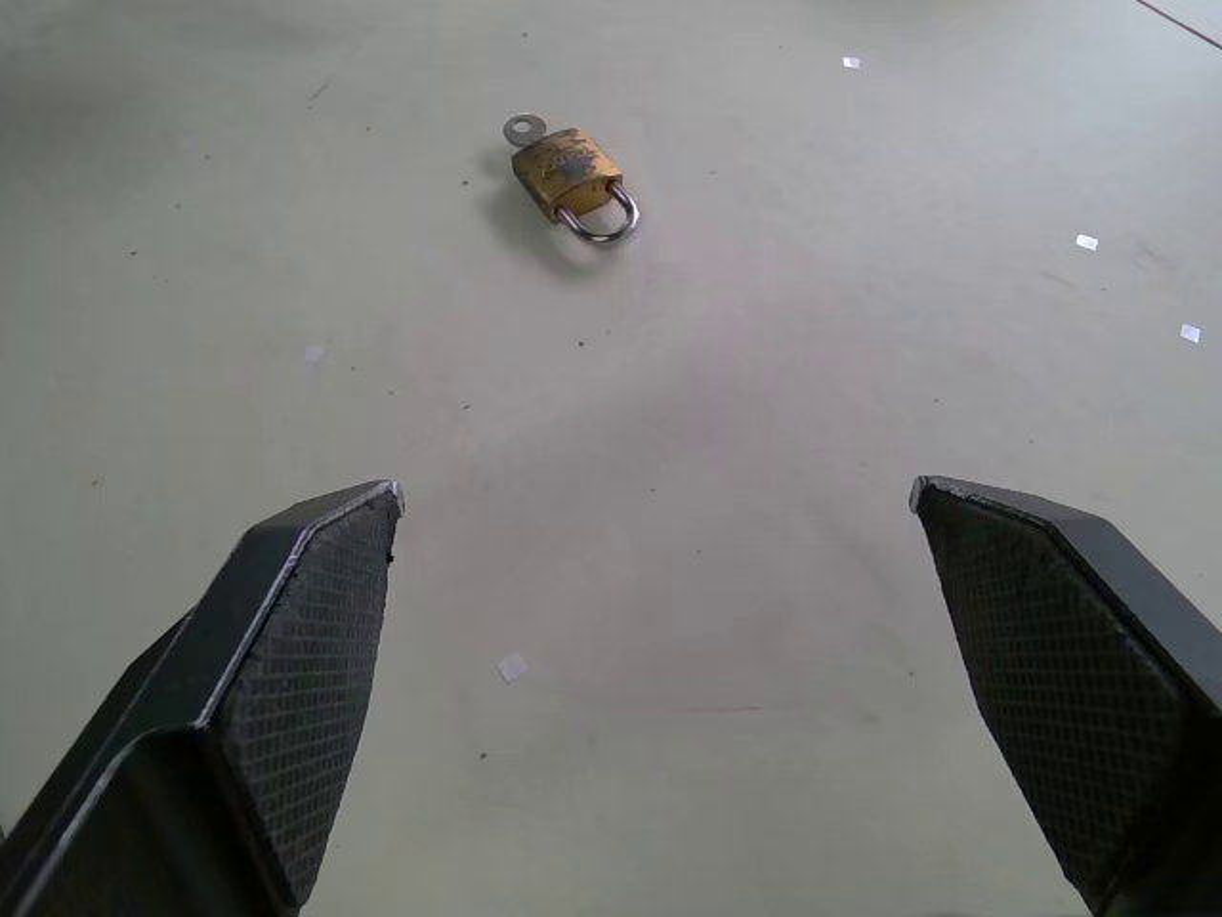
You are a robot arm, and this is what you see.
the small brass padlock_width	0.024 m
